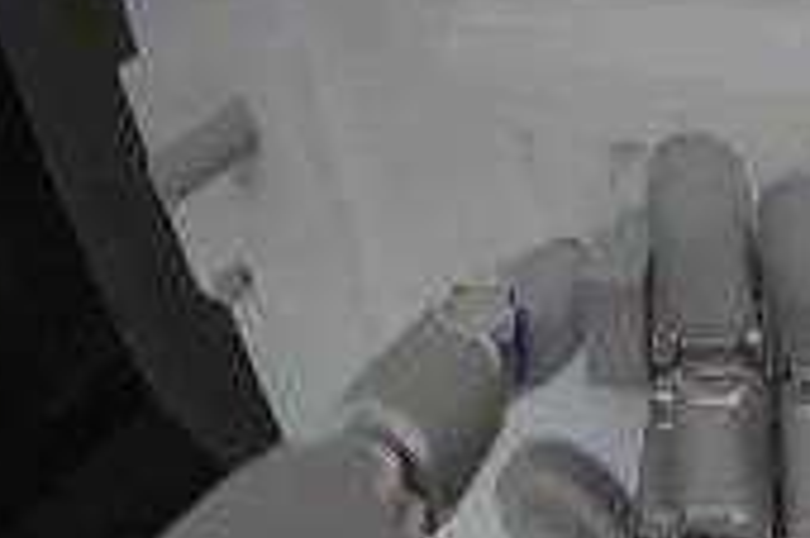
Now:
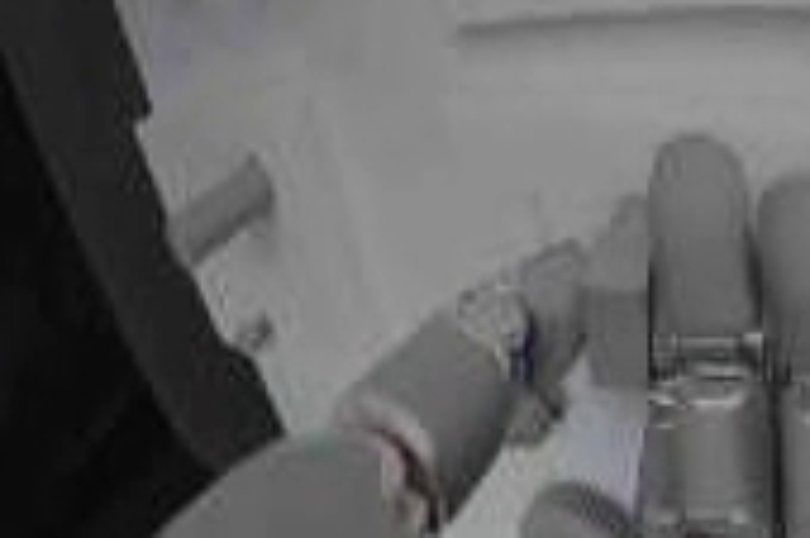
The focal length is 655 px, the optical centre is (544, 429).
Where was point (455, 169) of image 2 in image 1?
[445, 112]
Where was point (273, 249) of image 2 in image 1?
[256, 194]
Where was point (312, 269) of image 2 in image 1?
[295, 213]
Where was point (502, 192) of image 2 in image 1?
[492, 137]
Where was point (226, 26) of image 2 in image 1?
out of view
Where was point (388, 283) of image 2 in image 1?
[371, 230]
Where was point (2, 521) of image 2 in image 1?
out of view
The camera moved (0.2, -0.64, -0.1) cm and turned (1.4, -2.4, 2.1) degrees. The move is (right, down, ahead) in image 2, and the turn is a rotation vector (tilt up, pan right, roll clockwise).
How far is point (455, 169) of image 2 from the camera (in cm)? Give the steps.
Match in image 1: (445, 112)
Lens distortion: too large to triangulate
Depth ≈ 15.6 cm
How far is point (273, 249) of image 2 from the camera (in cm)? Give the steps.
Match in image 1: (256, 194)
Lens distortion: too large to triangulate
Depth ≈ 21.8 cm
